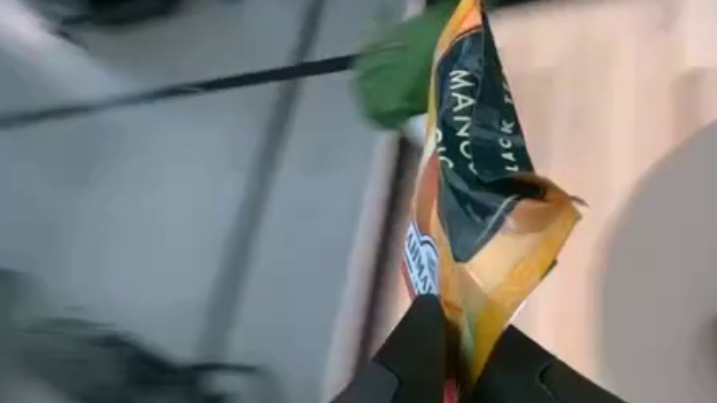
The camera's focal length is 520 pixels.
Looking at this photo, what's the depth of the point at (132, 195)? Reply in plain English. -> Maybe 223 centimetres.
Taking depth into account, what's the distance between the orange-yellow sachet at (482, 213) and the point at (223, 207)? Reply in plain English. -> My estimate is 193 centimetres.
The orange-yellow sachet at (482, 213) — depth? Reply in plain English. -> 8 centimetres, roughly.
Is it the point at (572, 18) or the point at (102, 228) that's closer to the camera? Reply in plain English. -> That's the point at (572, 18).
Can you tell me whether the point at (42, 108) or the point at (223, 207) is closer to the camera? Reply in plain English. -> That's the point at (223, 207).
Which is at a greater distance from the camera, the point at (258, 115) or the point at (451, 39)? Reply in plain English. -> I'd go with the point at (258, 115).
